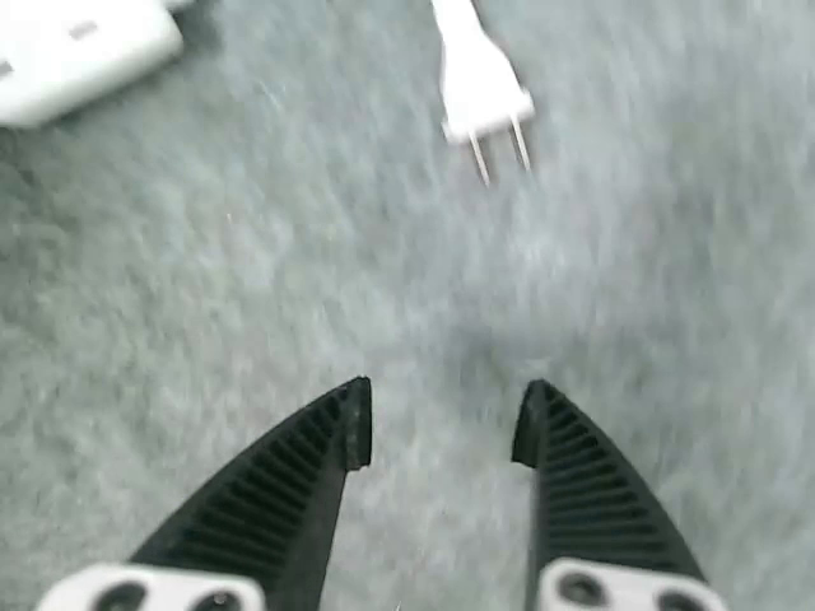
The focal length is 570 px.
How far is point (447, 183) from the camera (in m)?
0.171
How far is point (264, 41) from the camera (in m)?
0.157
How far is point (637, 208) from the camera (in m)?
0.181
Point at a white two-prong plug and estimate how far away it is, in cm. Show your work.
Position in the image: (485, 98)
Edge pixels: (442, 93), (519, 87)
Span in the image = sqrt((519 - 442)^2 + (93 - 87)^2) = 77 px
True span: about 2.2 cm
Depth = focal length * true span / span in the image = 570 * 2.2 / 77 = 16.3 cm
